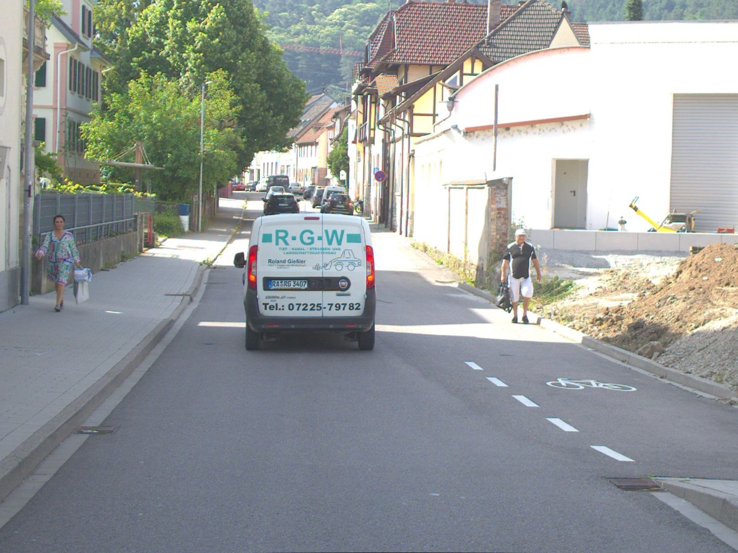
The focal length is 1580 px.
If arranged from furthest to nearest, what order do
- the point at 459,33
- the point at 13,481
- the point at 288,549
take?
the point at 459,33 → the point at 13,481 → the point at 288,549

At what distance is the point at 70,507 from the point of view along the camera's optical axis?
9095mm

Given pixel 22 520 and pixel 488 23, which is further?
pixel 488 23

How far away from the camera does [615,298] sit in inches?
1204

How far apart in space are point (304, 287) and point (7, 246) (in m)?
6.10

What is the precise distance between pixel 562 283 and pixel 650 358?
1178cm

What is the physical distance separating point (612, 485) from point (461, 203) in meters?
36.4

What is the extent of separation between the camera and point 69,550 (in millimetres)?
7779

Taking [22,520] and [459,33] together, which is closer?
[22,520]

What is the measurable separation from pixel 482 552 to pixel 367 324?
12.6 metres

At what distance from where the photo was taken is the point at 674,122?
147 feet

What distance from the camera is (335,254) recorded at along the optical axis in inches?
806

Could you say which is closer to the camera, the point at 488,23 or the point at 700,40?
the point at 700,40

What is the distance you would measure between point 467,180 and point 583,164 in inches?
139

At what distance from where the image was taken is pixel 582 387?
57.7 feet

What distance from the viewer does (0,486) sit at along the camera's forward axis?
9076 millimetres

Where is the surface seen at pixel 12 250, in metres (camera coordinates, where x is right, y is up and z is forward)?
(-5.63, 0.40, 24.97)

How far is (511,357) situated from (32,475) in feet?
39.3

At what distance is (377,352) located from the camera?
827 inches

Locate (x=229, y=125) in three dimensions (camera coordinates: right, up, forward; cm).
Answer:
(-615, 666, 6989)

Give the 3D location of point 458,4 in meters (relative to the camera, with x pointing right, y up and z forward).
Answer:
(4.34, 13.13, 76.61)

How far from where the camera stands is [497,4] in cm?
7662

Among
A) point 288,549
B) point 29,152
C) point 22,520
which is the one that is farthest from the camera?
point 29,152
